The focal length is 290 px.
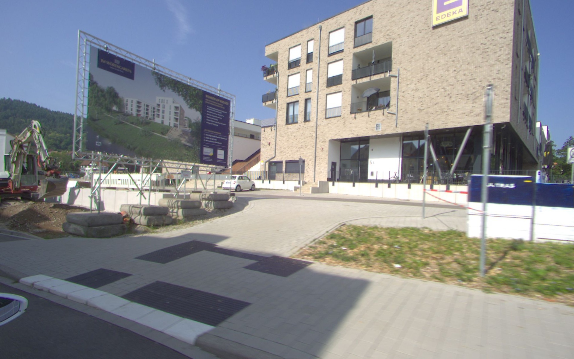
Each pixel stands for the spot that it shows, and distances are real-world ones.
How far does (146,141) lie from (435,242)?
945cm

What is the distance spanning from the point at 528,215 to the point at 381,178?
2217 centimetres

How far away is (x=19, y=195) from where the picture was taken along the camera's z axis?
15.7m

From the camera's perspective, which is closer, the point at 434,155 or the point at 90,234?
the point at 90,234

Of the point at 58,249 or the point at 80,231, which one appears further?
the point at 80,231

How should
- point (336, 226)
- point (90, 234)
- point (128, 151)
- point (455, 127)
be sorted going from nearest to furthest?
point (336, 226), point (90, 234), point (128, 151), point (455, 127)

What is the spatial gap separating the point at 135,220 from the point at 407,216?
29.8 ft

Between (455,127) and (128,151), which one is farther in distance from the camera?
(455,127)

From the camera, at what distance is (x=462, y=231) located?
7.25 meters

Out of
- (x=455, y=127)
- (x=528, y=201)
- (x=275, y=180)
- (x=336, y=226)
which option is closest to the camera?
(x=528, y=201)

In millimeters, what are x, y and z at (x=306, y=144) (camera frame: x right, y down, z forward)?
(2100, -4271, 31850)

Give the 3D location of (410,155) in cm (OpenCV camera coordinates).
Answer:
(1176, -269, 2800)

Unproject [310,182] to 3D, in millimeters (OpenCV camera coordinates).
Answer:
(2249, -268, 28721)

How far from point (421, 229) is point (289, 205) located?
561 centimetres

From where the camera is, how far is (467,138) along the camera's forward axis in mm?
21583

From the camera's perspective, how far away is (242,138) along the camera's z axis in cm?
4730

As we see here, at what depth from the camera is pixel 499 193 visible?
630 cm

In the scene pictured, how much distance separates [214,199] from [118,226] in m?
4.23

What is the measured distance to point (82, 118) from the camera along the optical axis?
8516mm

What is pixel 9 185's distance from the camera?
15241mm

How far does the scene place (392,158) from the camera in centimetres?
2732

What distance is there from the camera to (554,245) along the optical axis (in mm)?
5829

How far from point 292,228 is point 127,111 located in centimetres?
669
